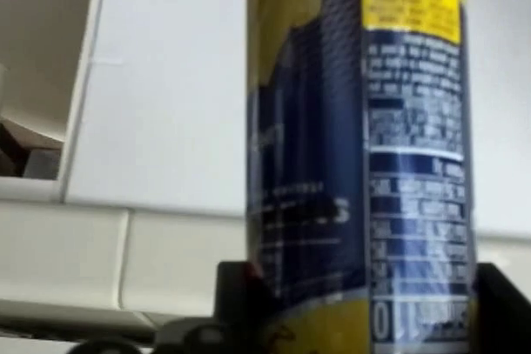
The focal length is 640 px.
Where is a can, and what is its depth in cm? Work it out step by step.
Position in the image: (320, 176)
Edges: (247, 183), (471, 174)
Apparent size = √((471 - 247)² + (183 - 174)²) = 224 px
Physical size ≈ 5.1 cm
Distance = focal length · physical size / apparent size = 640 · 5.1 / 224 = 14.6 cm
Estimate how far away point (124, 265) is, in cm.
40.9
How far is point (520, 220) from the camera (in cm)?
41.7
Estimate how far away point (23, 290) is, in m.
0.409
